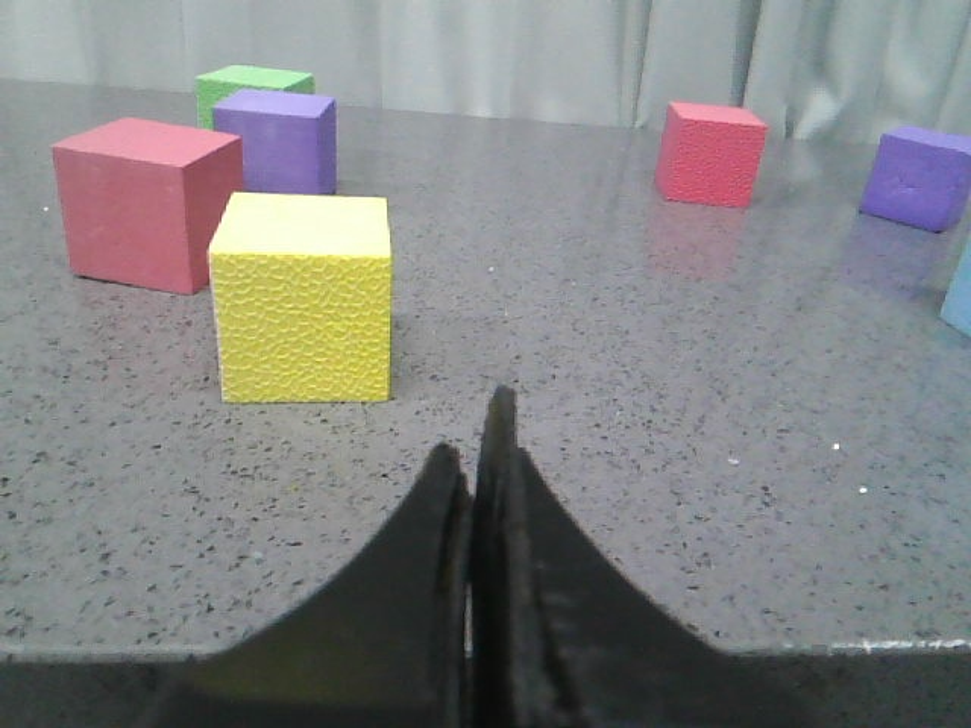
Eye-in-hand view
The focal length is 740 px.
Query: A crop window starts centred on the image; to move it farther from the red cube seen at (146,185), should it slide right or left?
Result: Right.
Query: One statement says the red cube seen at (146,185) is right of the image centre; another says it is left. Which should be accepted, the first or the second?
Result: The second.
